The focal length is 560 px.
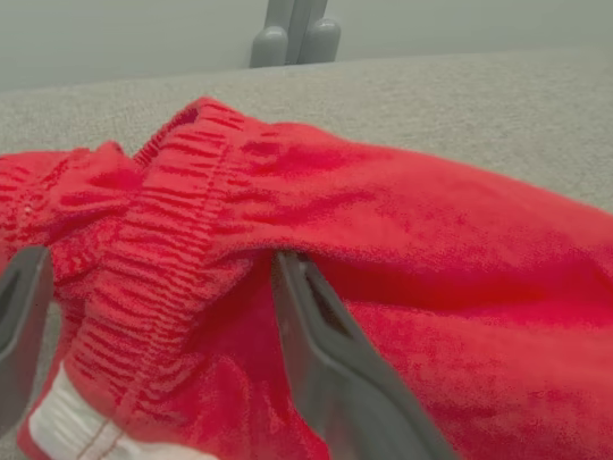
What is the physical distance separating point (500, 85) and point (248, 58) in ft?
1.192

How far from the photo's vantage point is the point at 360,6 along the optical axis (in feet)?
2.139

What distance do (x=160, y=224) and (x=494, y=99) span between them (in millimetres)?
246

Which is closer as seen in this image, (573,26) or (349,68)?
(349,68)

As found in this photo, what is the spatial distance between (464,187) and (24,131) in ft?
0.630

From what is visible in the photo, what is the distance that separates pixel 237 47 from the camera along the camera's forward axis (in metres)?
0.614

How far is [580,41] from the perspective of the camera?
0.819m

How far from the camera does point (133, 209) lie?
108 millimetres

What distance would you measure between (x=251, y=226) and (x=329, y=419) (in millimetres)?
40

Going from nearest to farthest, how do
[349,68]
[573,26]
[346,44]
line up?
[349,68] → [346,44] → [573,26]

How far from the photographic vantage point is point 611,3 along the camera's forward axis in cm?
79.4

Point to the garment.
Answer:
[439, 300]

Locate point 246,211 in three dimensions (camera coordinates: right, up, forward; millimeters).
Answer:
(-11, 4, 108)

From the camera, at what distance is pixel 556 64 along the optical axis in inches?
14.14

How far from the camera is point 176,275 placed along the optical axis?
104mm

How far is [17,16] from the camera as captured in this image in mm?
480

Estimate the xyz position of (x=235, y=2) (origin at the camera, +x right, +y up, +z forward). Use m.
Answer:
(-0.071, 0.235, 0.576)
